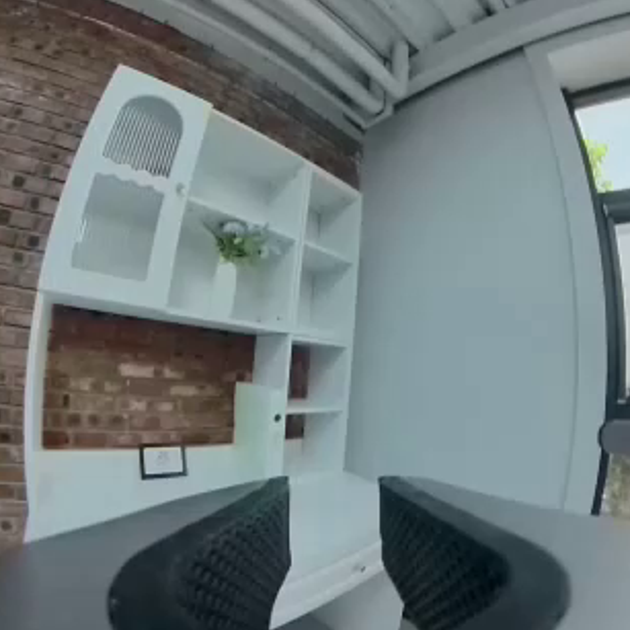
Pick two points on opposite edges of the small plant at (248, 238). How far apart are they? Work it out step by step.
Real size: about 16.6 cm
Edge pixels: (218, 249), (268, 232)
Size in the image = sqrt((268 - 218)^2 + (249 - 232)^2) = 53 px
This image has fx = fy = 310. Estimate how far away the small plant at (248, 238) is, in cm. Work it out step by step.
Distance = focal length * real size / size in the image = 310 * 16.6 / 53 = 97.1 cm
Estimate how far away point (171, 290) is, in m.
0.98
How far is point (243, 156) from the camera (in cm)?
104.9
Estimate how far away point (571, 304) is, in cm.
94.8
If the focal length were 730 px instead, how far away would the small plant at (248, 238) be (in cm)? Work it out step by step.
Distance = focal length * real size / size in the image = 730 * 16.6 / 53 = 228.6 cm
